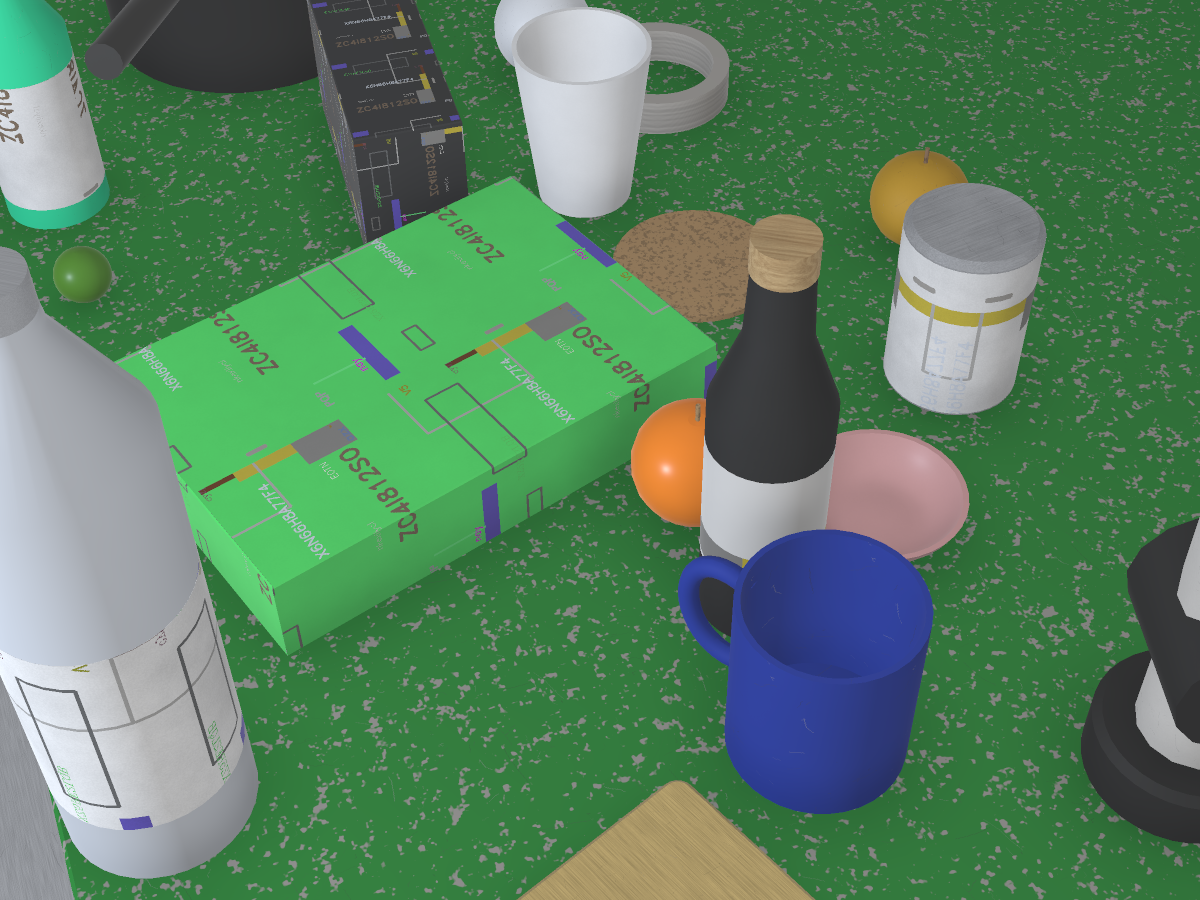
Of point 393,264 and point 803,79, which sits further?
point 803,79

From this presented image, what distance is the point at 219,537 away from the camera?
85.5cm

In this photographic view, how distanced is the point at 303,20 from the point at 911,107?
413mm

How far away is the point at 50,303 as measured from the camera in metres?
1.04

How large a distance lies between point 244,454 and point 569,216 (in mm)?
307

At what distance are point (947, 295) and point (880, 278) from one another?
0.15 metres

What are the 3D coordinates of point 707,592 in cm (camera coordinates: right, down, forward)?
(5.3, 7.0, 85.2)

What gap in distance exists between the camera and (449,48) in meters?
1.23

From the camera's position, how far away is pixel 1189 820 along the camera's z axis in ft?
2.49

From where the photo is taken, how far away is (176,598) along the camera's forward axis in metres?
0.67

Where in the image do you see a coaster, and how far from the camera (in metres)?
(691, 261), 1.054 metres

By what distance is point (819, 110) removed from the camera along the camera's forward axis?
3.834 feet

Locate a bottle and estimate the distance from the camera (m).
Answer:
[768,412], 0.750 m

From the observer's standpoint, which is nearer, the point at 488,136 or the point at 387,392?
the point at 387,392

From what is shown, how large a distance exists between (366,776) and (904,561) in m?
0.27

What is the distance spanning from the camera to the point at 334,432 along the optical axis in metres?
0.89

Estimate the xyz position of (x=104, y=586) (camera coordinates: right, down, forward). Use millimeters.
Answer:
(-181, 50, 634)

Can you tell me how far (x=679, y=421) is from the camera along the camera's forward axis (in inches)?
34.54

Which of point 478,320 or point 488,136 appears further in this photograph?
point 488,136
